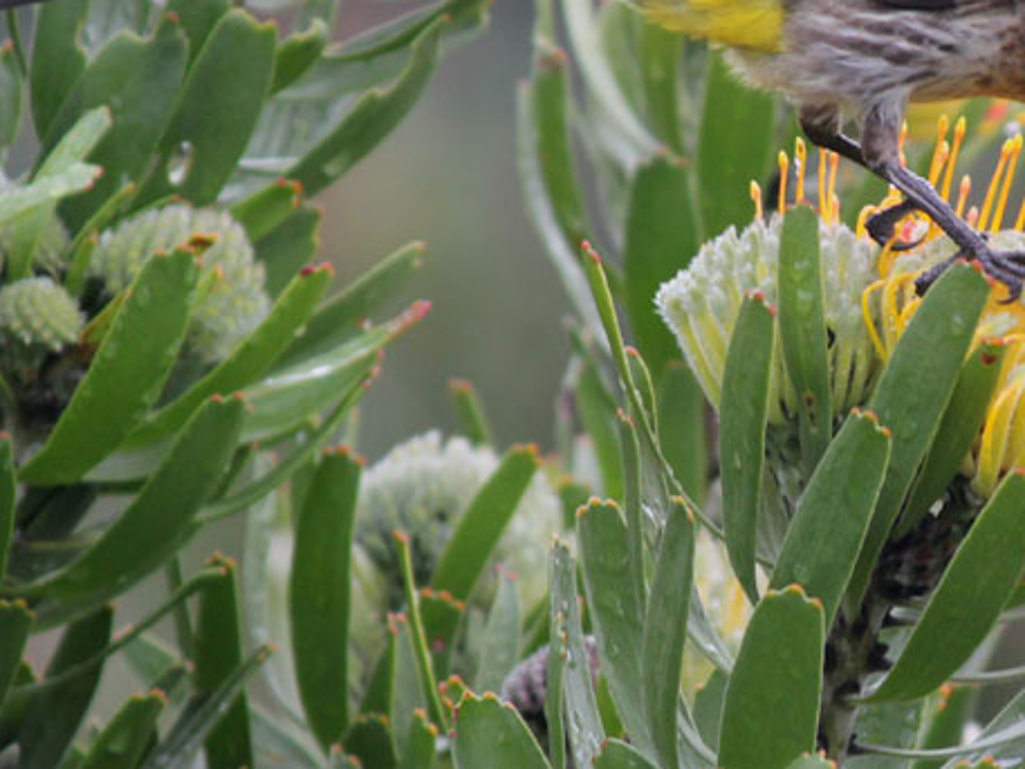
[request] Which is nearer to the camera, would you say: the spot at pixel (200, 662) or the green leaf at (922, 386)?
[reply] The green leaf at (922, 386)
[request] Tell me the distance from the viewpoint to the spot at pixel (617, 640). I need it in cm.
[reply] About 60.6 centimetres
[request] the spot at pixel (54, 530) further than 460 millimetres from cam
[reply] Yes
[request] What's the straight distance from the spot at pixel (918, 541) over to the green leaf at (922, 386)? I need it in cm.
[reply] About 5.3 centimetres
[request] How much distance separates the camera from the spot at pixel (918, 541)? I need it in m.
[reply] About 0.628 metres
